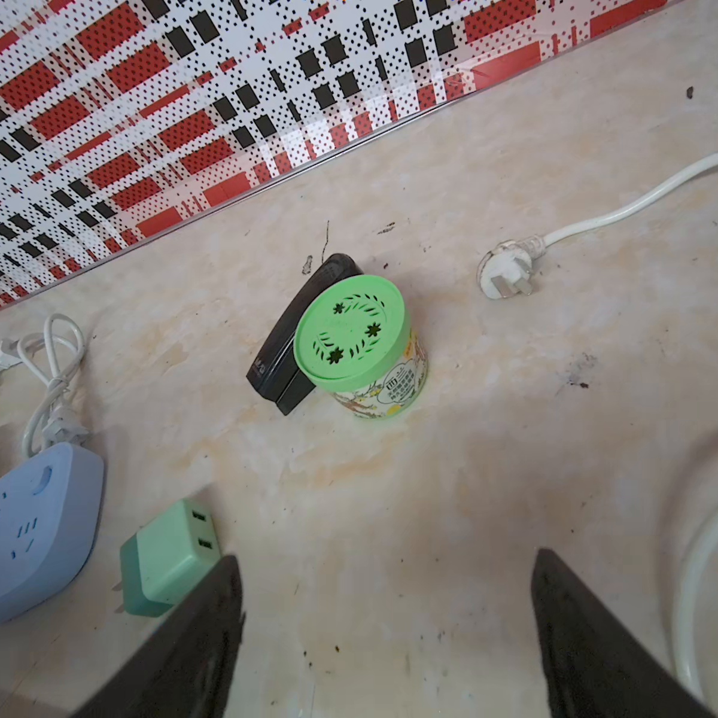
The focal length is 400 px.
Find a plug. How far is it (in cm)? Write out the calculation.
Location: (507, 262)
Edge pixels: (507, 241), (517, 293)
Size in the image = √((517 - 507)² + (293 - 241)²) = 53 px
Actual size ≈ 3.0 cm
Depth = focal length × actual size / size in the image = 400 × 3.0 / 53 = 22.6 cm
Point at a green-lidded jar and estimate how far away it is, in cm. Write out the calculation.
Location: (359, 352)
Edge pixels: (331, 286), (385, 416)
Size in the image = √((385 - 331)² + (416 - 286)²) = 141 px
Actual size ≈ 7.9 cm
Depth = focal length × actual size / size in the image = 400 × 7.9 / 141 = 22.4 cm
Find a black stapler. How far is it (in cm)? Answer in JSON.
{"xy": [276, 377], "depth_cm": 25.5}
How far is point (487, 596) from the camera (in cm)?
17.6
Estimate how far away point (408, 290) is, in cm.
28.9
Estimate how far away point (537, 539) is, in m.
0.180
